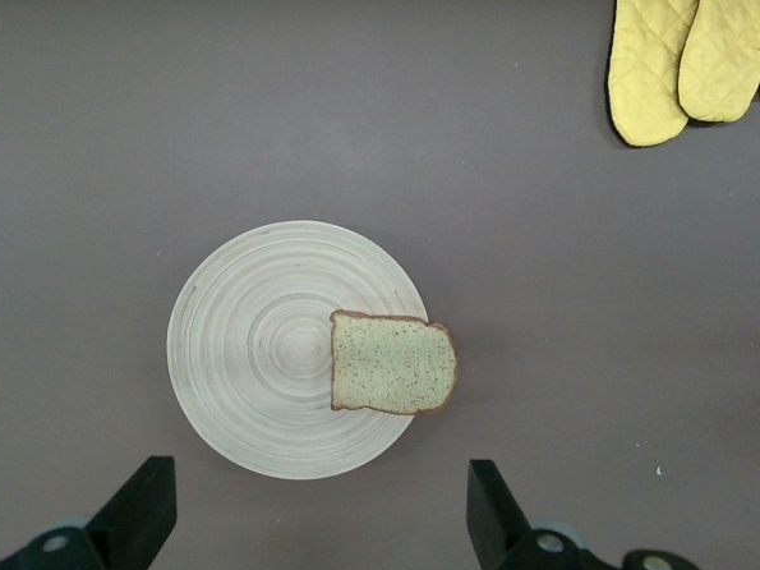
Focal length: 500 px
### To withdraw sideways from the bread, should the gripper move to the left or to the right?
left

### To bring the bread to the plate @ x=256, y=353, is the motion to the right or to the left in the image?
left

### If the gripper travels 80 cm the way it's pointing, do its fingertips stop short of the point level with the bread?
no

